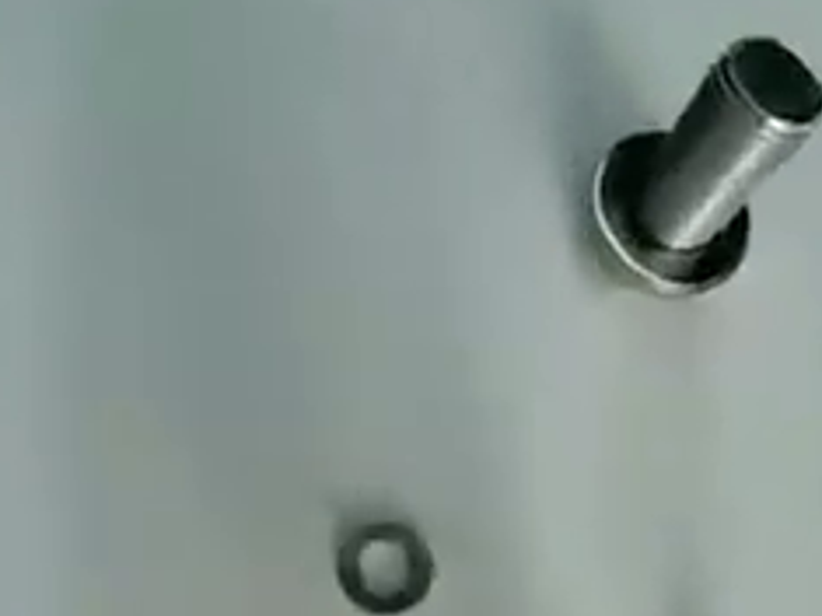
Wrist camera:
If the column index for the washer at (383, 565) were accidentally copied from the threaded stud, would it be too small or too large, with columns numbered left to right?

Too large

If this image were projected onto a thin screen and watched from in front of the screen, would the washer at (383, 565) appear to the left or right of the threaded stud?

Left

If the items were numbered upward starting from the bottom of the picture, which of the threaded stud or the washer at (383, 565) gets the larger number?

The threaded stud

